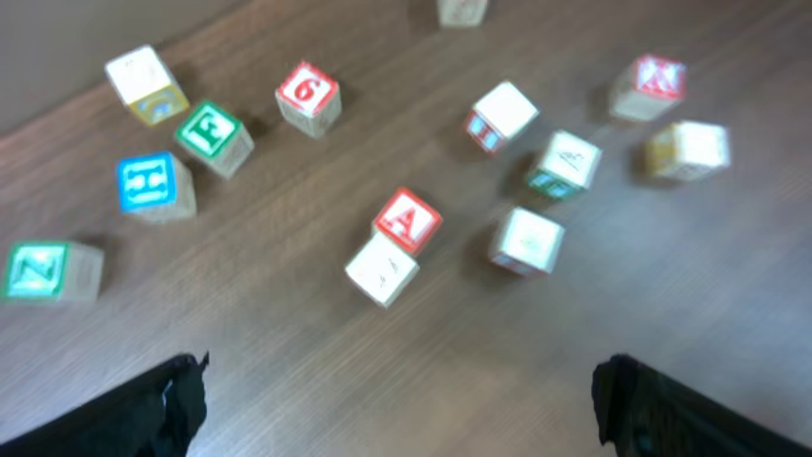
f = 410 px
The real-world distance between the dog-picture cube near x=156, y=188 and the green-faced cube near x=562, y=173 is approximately 0.24 meters.
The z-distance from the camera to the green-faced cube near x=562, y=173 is 0.26 meters.
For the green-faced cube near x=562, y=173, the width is 0.04 meters.
